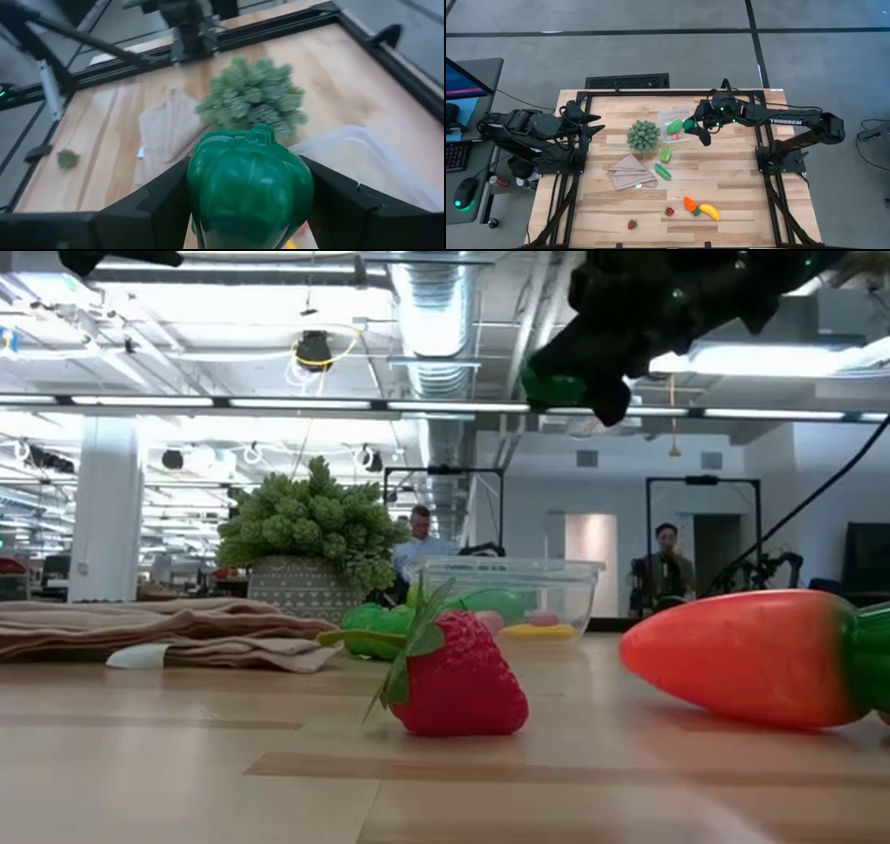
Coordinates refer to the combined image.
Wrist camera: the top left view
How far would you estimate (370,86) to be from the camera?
1.335ft

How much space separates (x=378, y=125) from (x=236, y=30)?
0.424 meters

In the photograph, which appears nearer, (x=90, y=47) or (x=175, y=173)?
(x=175, y=173)

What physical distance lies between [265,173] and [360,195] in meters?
0.028

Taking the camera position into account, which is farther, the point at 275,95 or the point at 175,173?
the point at 275,95

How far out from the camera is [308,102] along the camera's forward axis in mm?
414

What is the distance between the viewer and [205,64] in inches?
22.46

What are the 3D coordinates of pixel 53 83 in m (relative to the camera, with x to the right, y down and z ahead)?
(-0.430, -0.106, 0.565)

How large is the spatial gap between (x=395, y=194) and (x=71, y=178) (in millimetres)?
527

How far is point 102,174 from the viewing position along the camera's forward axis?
41.3cm

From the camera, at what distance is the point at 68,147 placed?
0.484m

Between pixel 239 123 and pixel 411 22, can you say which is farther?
pixel 411 22

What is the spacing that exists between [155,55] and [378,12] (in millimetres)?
2301

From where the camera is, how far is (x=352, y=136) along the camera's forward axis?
0.933ft

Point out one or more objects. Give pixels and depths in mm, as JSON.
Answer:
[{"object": "green pepper", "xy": [248, 181], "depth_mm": 69}]

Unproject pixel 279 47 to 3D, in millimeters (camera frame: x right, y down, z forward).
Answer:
(138, -192, 549)

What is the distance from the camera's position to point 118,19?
3292 millimetres

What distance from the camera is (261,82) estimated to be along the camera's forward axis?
281mm
